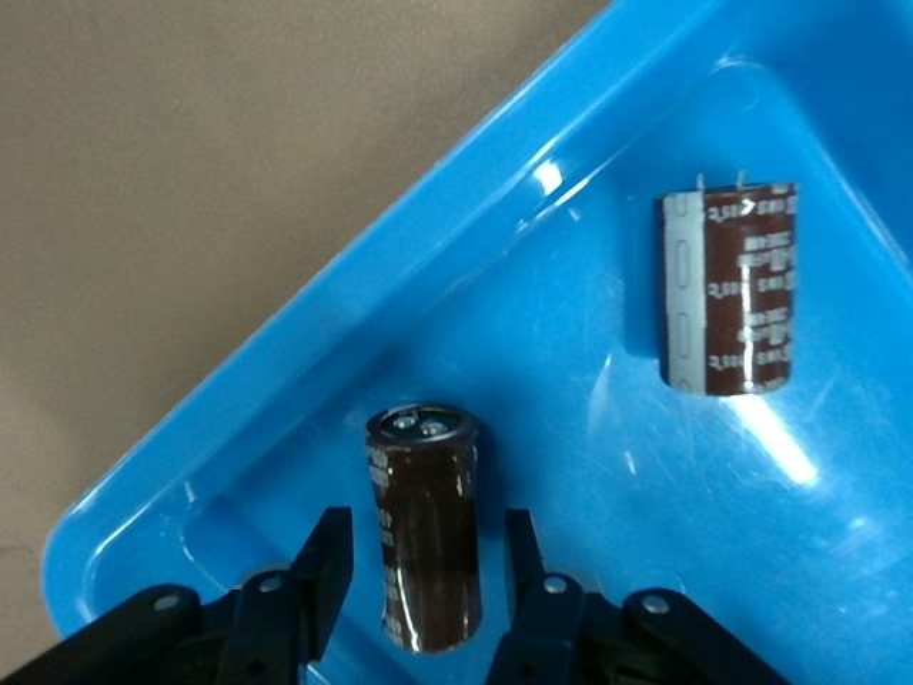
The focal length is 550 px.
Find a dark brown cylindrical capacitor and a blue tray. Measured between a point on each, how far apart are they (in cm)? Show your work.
Dark brown cylindrical capacitor: pixel (420, 443), depth ~ 13.2 cm
Blue tray: pixel (500, 298), depth ~ 14.7 cm
Offset in the image plane ~ 4.1 cm
Depth offset = 14.7 - 13.2 = 1.5 cm
Total distance = sqrt(offset in the image plane**2 + depth offset**2) = sqrt(4.1**2 + 1.5**2) = 4.4 cm
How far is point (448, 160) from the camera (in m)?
0.111
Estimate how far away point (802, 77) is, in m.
0.126
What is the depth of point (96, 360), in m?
0.163
